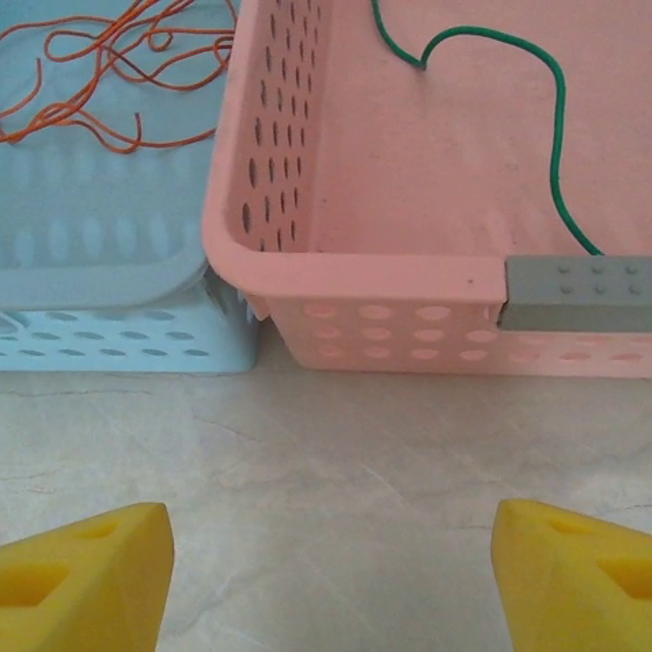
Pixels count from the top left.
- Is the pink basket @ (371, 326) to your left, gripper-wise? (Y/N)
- N
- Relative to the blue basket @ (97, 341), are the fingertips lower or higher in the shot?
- The fingertips are lower in the shot.
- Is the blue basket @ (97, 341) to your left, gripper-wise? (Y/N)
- Y
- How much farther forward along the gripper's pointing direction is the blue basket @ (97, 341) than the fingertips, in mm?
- The along-axis distance from the fingertips to the blue basket @ (97, 341) works out to 80 millimeters.
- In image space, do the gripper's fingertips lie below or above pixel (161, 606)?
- In the picture, the gripper's fingertips are above pixel (161, 606).
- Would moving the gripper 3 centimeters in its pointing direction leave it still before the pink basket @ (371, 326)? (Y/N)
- Y
